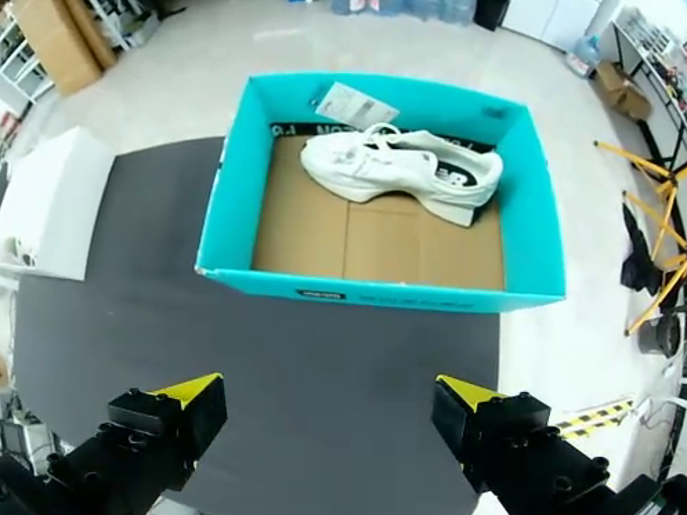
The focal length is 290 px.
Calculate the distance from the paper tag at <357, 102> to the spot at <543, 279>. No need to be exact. 350 mm.
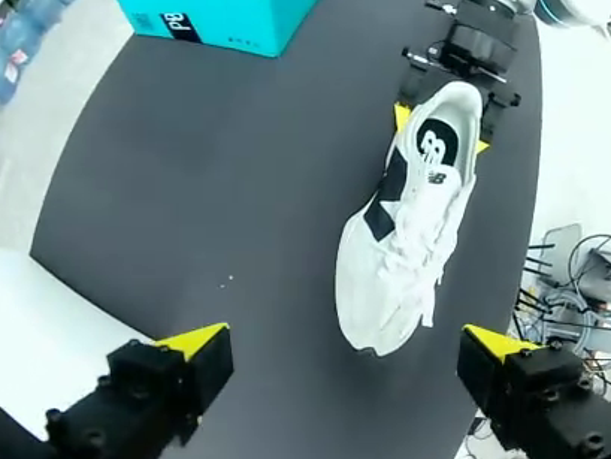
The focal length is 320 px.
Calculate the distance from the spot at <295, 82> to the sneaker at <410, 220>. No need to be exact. 245 mm.
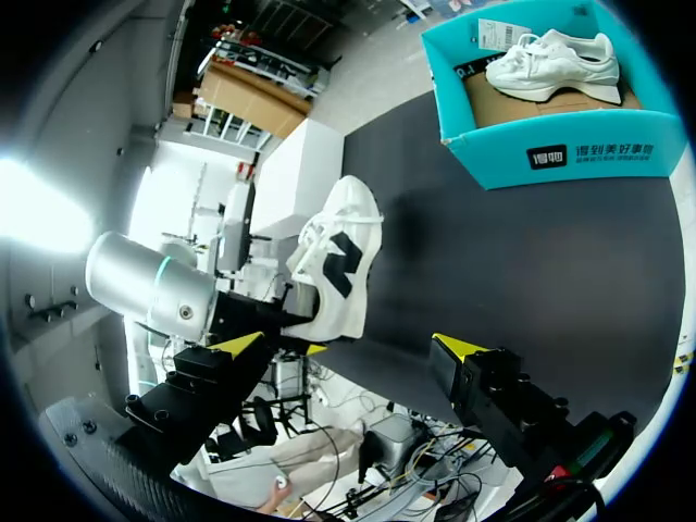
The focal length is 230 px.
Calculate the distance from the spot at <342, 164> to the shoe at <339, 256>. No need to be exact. 410 mm.
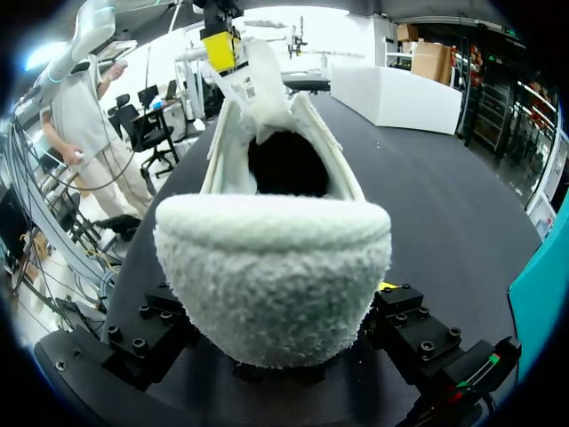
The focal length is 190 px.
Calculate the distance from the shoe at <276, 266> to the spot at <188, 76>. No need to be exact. 2260 mm.
